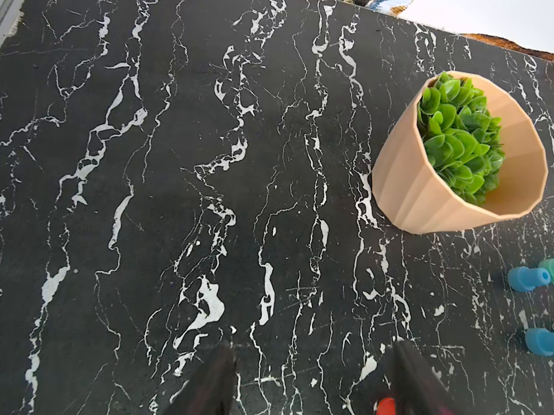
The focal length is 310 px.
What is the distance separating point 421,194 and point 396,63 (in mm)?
252

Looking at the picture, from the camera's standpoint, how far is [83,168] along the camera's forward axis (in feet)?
1.011

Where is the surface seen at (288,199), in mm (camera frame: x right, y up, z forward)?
(14, 9, 329)

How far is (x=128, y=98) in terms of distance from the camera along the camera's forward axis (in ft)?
1.098

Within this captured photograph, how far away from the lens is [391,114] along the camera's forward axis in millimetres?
385

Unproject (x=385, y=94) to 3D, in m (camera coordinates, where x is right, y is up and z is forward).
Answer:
(0.147, 0.144, 0.393)

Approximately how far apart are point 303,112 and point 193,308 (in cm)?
22.9

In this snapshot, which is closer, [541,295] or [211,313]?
[211,313]

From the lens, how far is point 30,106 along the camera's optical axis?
318mm

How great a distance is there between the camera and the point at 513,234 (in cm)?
36.0

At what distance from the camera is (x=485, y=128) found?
0.239m

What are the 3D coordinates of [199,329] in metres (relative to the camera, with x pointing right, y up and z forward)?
(-0.064, -0.097, 0.282)

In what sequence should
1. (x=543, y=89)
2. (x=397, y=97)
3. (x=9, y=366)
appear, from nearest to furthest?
(x=9, y=366)
(x=397, y=97)
(x=543, y=89)

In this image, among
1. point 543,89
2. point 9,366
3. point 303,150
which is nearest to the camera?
point 9,366

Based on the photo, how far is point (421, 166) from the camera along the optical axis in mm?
230

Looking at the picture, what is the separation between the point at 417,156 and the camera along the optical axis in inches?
9.13

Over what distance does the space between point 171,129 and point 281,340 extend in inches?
8.84

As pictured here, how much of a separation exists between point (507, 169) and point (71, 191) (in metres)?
0.407

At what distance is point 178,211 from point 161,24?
21.6 centimetres

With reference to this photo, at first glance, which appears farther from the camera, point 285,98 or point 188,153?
point 285,98

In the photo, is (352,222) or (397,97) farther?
(397,97)

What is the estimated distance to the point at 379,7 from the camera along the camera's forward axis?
0.464 meters

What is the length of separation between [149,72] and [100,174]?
11.8cm
